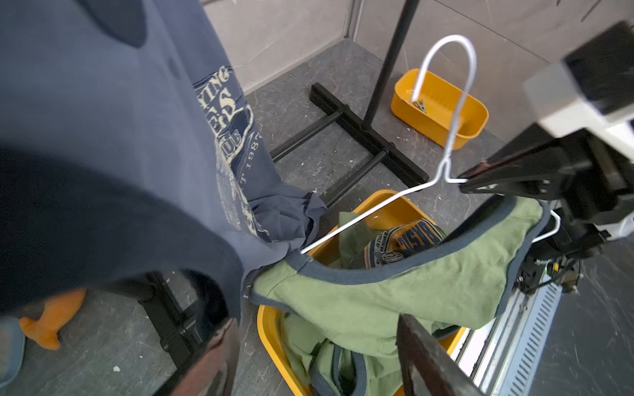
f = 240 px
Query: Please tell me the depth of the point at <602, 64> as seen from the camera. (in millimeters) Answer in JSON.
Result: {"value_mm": 118}
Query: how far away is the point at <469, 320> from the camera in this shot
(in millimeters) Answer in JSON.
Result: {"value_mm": 319}
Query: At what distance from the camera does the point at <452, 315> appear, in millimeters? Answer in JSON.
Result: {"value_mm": 311}
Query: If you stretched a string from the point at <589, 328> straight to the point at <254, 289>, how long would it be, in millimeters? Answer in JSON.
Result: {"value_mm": 658}
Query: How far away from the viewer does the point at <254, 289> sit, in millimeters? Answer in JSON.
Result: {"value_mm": 258}
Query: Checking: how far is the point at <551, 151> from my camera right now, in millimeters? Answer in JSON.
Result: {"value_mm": 185}
